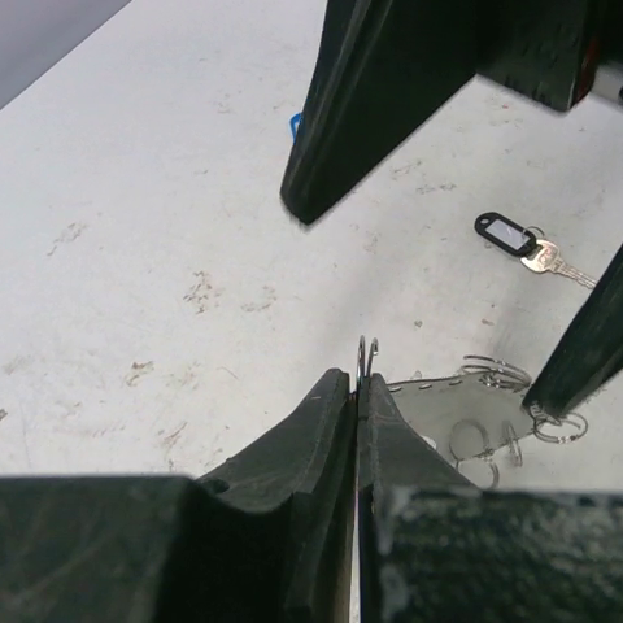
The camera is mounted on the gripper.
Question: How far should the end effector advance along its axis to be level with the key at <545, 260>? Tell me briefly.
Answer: Around 7.4 inches to go.

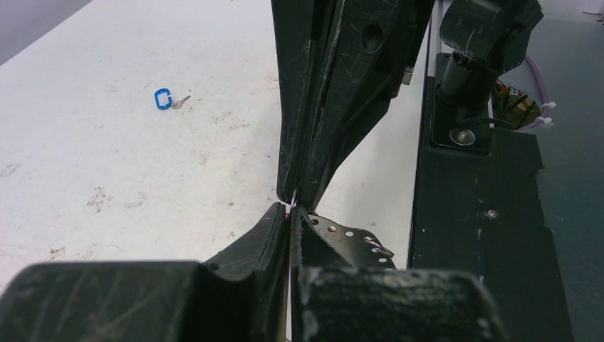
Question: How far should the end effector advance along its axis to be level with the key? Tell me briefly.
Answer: Around 11.1 inches to go.

